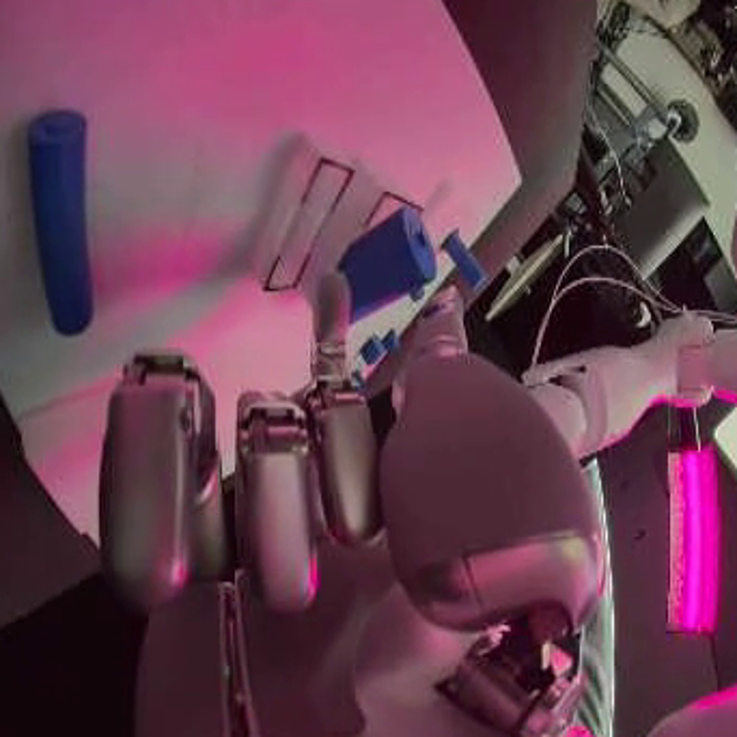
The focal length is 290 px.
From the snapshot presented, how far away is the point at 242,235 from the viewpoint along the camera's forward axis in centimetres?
10.8

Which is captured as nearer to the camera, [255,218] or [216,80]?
[216,80]

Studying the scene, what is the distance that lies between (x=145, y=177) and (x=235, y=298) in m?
0.070

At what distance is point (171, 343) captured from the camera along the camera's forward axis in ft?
0.385

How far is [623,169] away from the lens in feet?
3.025

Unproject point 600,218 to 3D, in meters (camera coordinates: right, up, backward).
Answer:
(0.564, 0.294, -0.534)

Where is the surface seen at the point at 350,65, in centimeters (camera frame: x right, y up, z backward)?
(-0.8, 8.5, -8.1)

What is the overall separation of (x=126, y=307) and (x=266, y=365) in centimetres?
11.2

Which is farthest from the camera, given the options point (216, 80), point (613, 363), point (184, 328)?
point (613, 363)

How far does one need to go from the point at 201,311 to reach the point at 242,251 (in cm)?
3.0

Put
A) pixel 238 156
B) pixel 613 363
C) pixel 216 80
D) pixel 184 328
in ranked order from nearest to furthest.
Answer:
pixel 216 80 < pixel 238 156 < pixel 184 328 < pixel 613 363

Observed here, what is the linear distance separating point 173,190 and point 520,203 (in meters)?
0.394

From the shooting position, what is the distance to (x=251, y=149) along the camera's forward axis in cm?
8.3

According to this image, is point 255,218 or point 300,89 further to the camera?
point 255,218

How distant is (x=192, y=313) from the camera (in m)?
0.117

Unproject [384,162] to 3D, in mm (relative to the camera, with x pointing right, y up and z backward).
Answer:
(7, 82, -131)

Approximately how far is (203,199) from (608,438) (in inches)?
17.55

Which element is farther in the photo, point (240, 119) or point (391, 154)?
point (391, 154)

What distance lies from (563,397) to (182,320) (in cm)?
37.7

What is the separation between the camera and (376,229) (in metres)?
0.127

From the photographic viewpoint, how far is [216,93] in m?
0.062

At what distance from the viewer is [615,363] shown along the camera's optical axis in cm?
30.7

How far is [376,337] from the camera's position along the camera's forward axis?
0.302 meters
